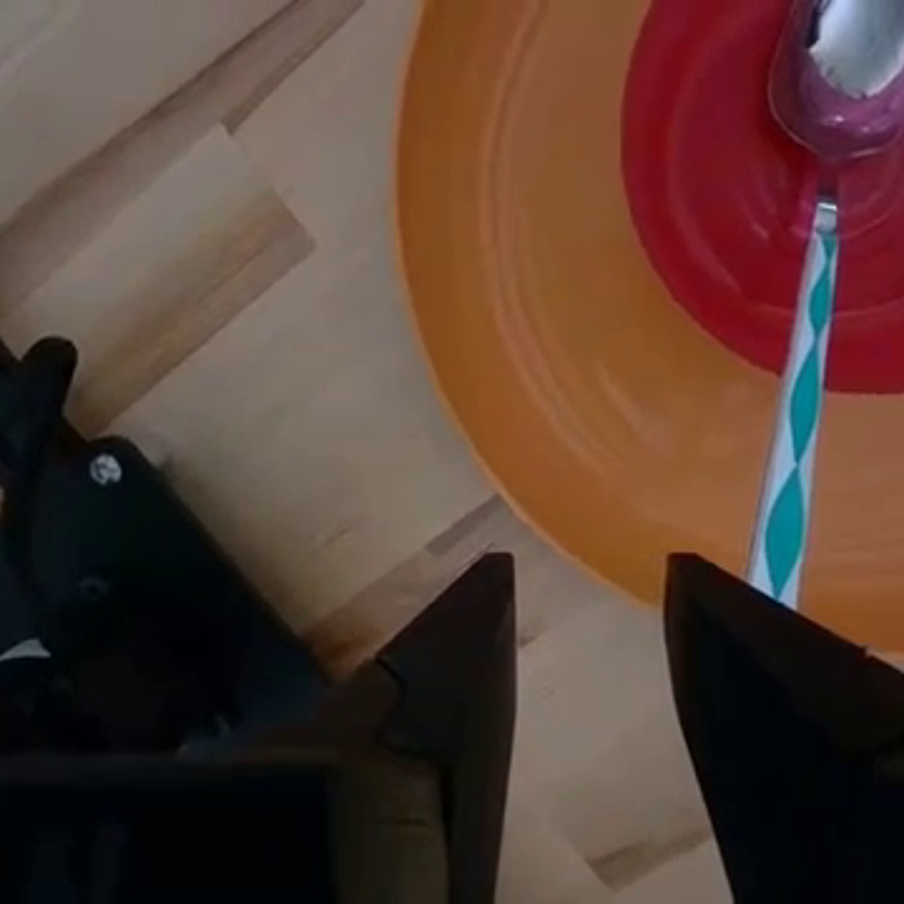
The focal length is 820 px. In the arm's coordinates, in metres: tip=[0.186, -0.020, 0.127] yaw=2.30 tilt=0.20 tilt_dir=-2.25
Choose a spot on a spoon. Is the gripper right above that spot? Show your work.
Spoon: pixel (809, 330)
Spot straight below the gripper: (572, 455)
Gap right in the image ≈ 0.054 m
Gap up in the image ≈ 0.036 m
Image right, in the arm's axes = (cos(yaw), sin(yaw)) = (cos(2.30), sin(2.30)) = (-0.666, 0.746)
Image up, in the arm's axes = (-sin(yaw), cos(yaw)) = (-0.746, -0.666)
Move = gap right × image right + gap up × image up = 0.054 × (-0.666, 0.746) + 0.036 × (-0.746, -0.666) = (-0.063, 0.016) m
Goal = tip + move = (0.186, -0.020) + (-0.063, 0.016) = (0.123, -0.004) m
Distance to move = √((-0.063)² + 0.016²) = 0.065 m
Lined up (within 0.02 m)? 0.065 ≥ 0.02, so no
